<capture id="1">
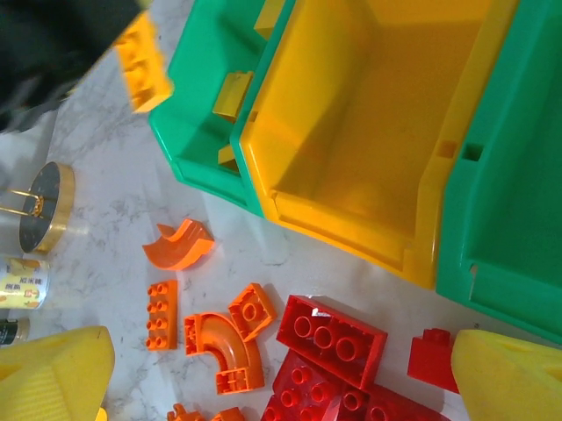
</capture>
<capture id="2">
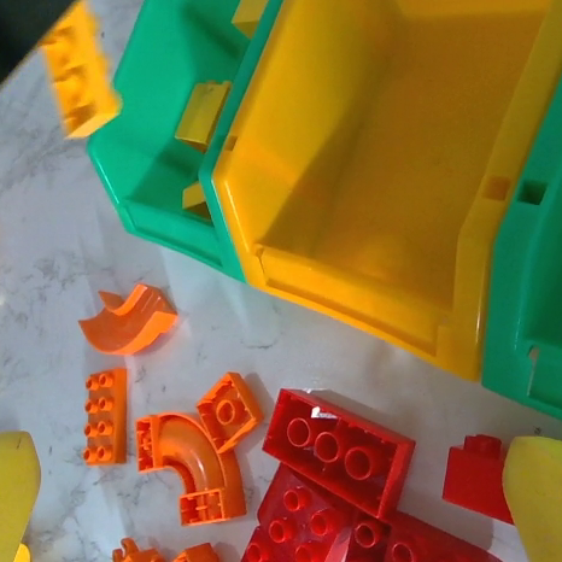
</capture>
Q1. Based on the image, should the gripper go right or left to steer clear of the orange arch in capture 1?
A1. Right

